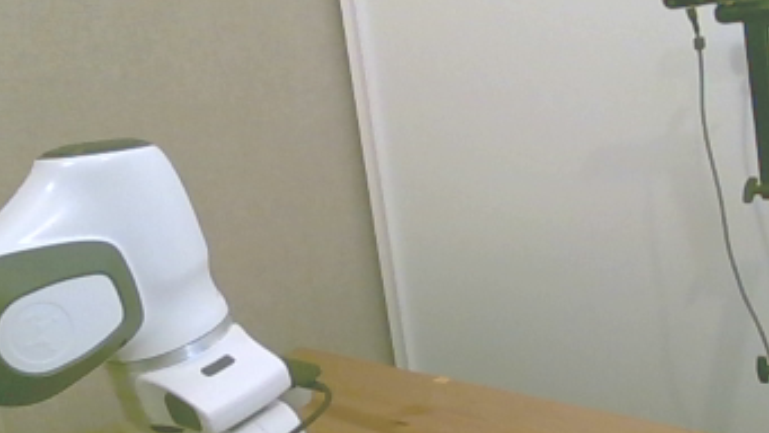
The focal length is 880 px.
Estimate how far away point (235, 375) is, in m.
0.545
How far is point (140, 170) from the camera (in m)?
0.530
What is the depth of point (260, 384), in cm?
54.2
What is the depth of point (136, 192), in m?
0.526
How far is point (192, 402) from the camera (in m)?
0.529
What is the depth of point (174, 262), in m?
0.542
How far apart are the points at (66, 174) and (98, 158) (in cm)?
2.0
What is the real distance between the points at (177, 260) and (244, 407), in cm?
9.9
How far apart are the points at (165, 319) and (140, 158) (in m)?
0.099
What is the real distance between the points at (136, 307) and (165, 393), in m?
0.062
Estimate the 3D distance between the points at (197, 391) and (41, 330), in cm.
9.9
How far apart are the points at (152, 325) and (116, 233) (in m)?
0.062
